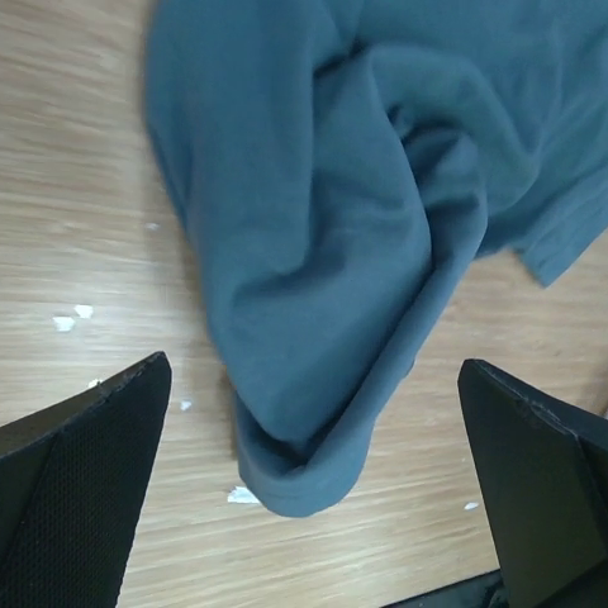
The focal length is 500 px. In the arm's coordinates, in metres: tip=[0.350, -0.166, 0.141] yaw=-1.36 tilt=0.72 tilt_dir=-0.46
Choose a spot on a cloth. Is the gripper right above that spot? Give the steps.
Cloth: at (351, 148)
Where the gripper would land: (230, 294)
Gap right in the picture ≈ 0.059 m
Gap up in the picture ≈ 0.059 m
Picture right, in the arm's axes = (cos(yaw), sin(yaw)) = (cos(-1.36), sin(-1.36)) = (0.209, -0.978)
Picture up, in the arm's axes = (-sin(yaw), cos(yaw)) = (0.978, 0.209)
Move = gap right × picture right + gap up × picture up = 0.059 × (0.209, -0.978) + 0.059 × (0.978, 0.209) = (0.070, -0.045) m
Goal = tip + move = (0.350, -0.166) + (0.070, -0.045) = (0.420, -0.211) m
Length of the move = √(0.070² + (-0.045)²) = 0.083 m
Lined up (within 0.02 m)? 0.083 ≥ 0.02, so no
